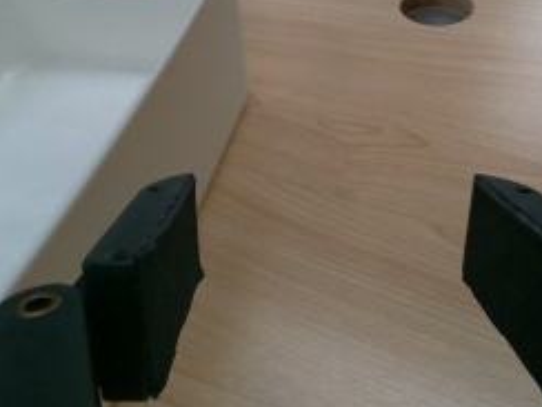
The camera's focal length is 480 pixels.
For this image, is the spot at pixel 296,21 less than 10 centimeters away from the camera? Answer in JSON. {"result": false}
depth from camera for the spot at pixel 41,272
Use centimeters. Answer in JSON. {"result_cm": 12.5}
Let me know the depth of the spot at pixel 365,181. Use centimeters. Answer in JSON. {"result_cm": 23.7}
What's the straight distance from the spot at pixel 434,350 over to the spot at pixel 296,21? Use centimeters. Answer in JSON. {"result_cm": 24.1}
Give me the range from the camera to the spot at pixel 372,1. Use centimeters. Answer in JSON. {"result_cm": 33.6}
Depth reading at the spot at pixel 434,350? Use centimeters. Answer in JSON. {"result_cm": 18.3}
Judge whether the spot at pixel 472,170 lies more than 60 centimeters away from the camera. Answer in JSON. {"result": false}
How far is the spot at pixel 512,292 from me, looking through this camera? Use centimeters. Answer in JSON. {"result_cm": 8.4}
